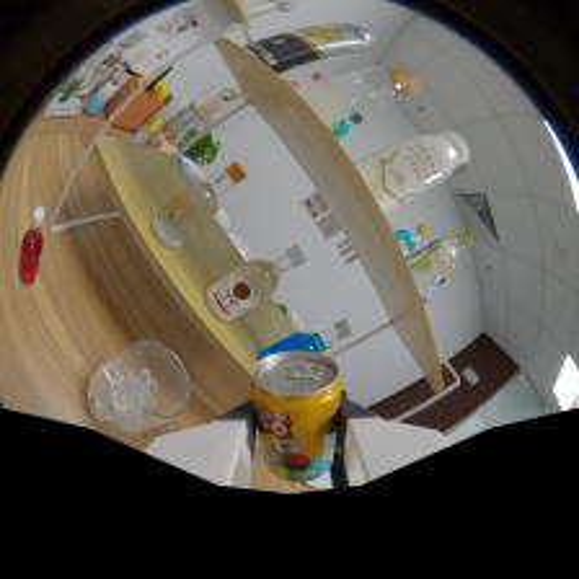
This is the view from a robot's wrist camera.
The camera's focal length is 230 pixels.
**Question:** How much distance separates the camera from pixel column 231, row 425?
**Answer:** ~0.09 meters

**Question:** What's the distance to pixel column 404, row 223 from the camera position?
**Answer:** ~1.88 meters

**Question:** quick q: pixel column 218, row 133 under 0.6 meters from the cam? Write 1 for yes and 0 for no.
**Answer:** 0

**Question:** From where this photo was taken, how far away is pixel column 407, row 409?
**Answer:** ~2.30 meters

